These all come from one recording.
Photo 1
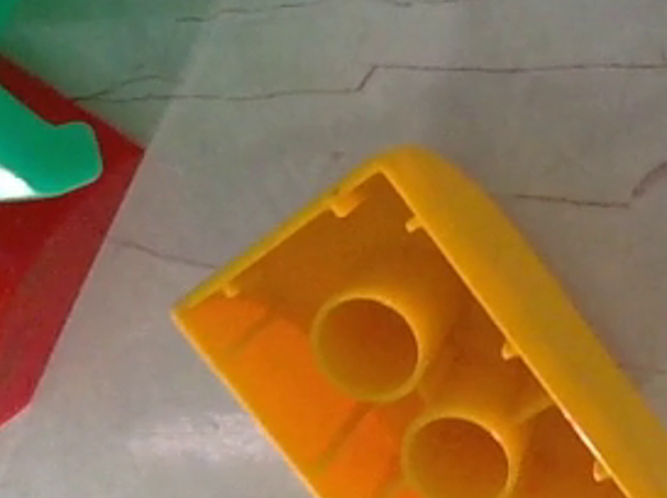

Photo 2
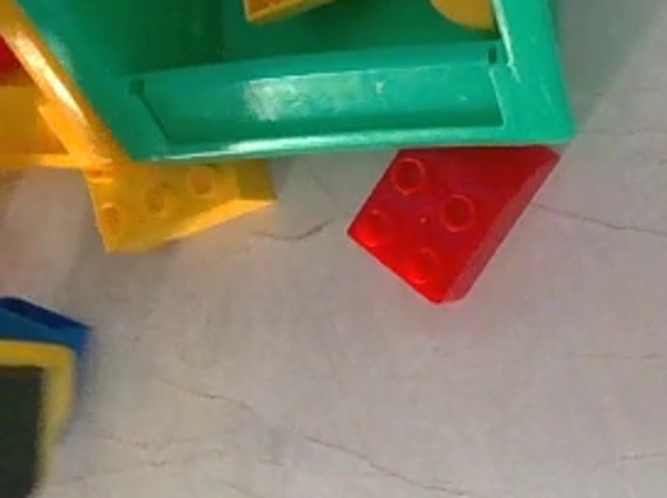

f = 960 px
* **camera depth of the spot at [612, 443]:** 240 millimeters
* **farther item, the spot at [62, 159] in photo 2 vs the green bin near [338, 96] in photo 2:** The spot at [62, 159] in photo 2
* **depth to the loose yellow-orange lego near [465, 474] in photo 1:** 101 millimeters
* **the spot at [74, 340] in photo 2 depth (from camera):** 309 millimeters
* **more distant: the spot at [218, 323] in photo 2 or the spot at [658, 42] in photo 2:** The spot at [218, 323] in photo 2
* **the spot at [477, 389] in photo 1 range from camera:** 99 millimeters
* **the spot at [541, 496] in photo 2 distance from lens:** 248 millimeters
